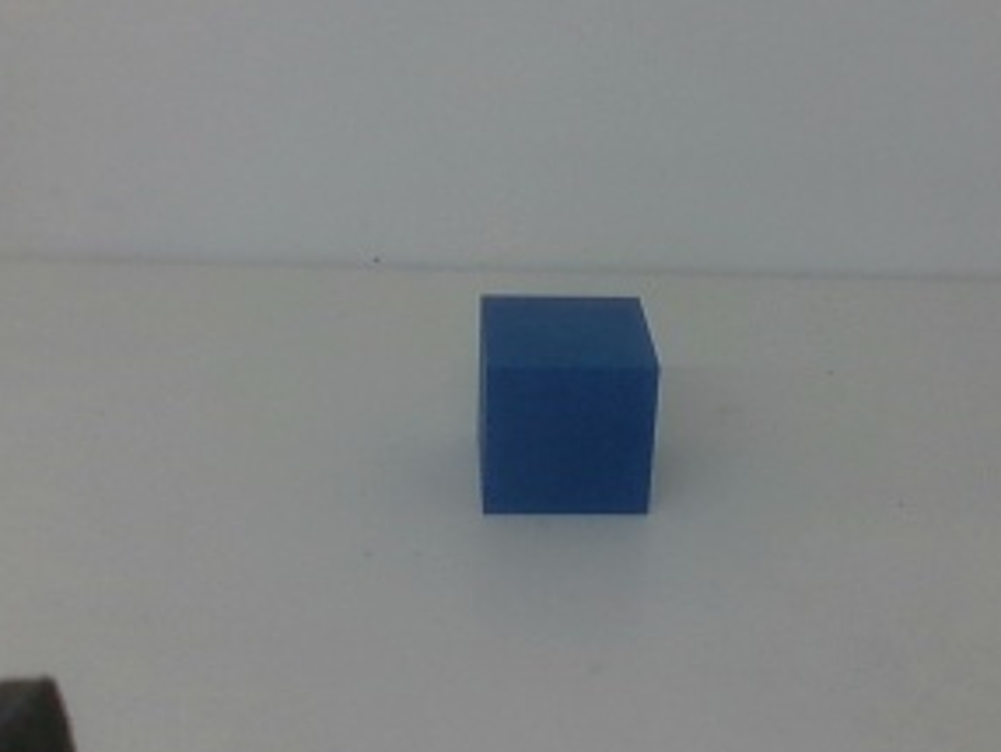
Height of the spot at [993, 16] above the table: 11.1cm.
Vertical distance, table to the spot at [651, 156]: 5.2cm.
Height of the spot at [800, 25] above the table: 10.6cm.
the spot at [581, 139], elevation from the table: 5.9cm.
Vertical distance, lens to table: 26.2cm.
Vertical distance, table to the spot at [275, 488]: 0.0cm.
